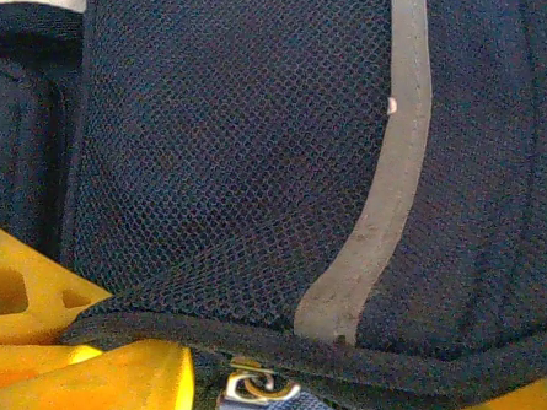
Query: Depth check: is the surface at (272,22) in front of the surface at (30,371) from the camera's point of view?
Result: no
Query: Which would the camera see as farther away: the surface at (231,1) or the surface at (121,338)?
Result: surface at (231,1)
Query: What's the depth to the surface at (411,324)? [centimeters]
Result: 6.7
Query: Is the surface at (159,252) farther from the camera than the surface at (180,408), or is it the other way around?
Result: surface at (159,252)
